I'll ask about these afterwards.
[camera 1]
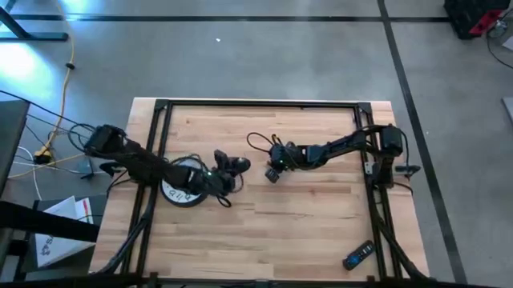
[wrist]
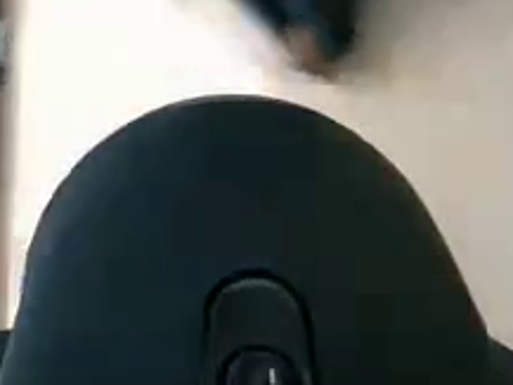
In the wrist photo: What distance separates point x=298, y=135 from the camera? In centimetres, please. 8.5
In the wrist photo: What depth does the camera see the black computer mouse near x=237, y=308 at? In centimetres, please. 7.6
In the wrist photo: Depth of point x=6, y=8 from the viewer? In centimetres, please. 54.4
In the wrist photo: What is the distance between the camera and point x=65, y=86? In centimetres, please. 42.0
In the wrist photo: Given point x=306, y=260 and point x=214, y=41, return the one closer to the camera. point x=306, y=260
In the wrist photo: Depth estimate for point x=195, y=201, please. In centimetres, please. 8.0
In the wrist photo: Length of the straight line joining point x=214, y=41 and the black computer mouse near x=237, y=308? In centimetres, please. 24.1
